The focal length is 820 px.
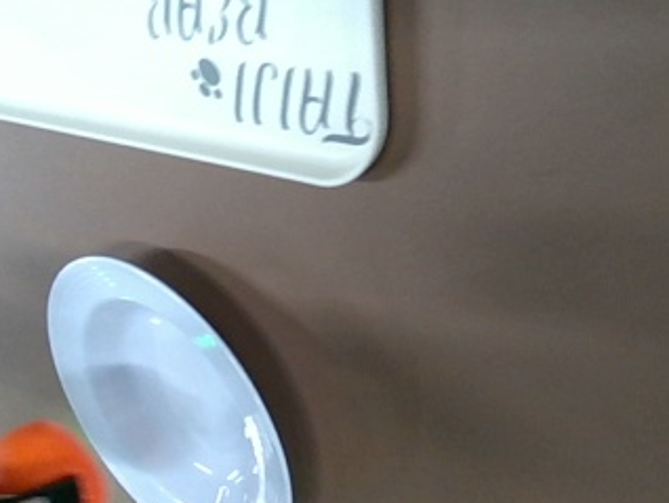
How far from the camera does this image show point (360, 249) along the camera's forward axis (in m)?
0.38

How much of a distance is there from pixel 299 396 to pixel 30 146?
0.25 metres

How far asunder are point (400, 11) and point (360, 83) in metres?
0.03

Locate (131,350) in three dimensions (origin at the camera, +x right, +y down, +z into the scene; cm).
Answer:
(-13.4, 6.5, 52.8)

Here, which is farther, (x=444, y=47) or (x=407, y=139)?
(x=407, y=139)

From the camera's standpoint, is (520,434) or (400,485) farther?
(400,485)

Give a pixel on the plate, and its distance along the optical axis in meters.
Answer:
(169, 407), 0.534 meters

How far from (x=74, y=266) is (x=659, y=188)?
34.3 centimetres

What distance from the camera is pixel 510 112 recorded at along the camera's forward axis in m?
0.30

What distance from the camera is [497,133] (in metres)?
0.31

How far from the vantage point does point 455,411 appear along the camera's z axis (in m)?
0.38

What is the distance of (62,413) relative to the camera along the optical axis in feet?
2.24

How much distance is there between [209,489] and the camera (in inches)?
20.75

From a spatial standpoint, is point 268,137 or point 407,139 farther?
point 268,137

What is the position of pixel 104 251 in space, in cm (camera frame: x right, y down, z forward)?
(-15.1, 0.0, 52.9)

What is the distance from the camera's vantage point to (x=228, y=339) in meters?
0.48

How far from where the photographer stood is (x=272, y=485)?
17.95 inches

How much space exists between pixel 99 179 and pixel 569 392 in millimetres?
305
